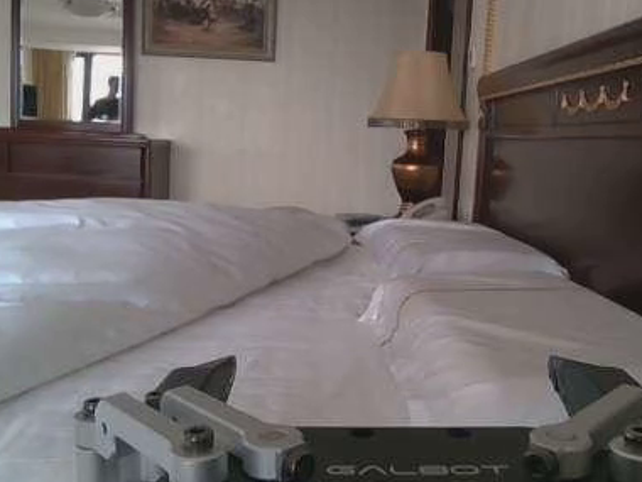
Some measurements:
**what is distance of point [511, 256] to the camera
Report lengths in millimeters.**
1577 mm.

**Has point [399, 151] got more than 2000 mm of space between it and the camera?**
Yes.

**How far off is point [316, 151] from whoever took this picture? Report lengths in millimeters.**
4176 mm.

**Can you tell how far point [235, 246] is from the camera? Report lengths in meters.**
1.400 m.

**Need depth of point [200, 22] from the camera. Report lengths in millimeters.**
4044 mm.

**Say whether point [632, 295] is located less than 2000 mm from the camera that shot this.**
Yes.

